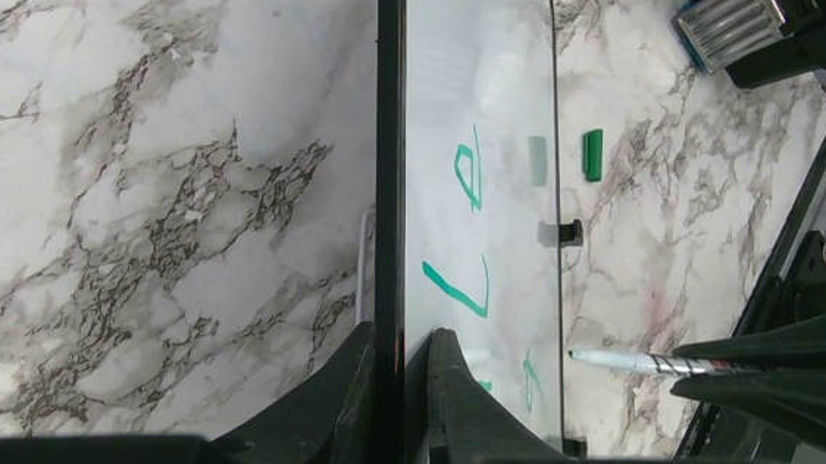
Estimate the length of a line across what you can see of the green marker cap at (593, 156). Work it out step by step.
Actual size ≈ 4.0 cm
Endpoints: (593, 131), (593, 181)
Size in the image = 181 - 131 = 50 px
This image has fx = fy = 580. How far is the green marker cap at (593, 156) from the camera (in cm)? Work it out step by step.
Depth = focal length × actual size / size in the image = 580 × 4.0 / 50 = 46.4 cm
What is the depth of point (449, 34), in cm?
17.2
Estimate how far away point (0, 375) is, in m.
0.253
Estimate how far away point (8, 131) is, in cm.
26.1
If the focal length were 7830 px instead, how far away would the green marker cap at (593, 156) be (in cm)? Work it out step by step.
Depth = focal length × actual size / size in the image = 7830 × 4.0 / 50 = 626.4 cm
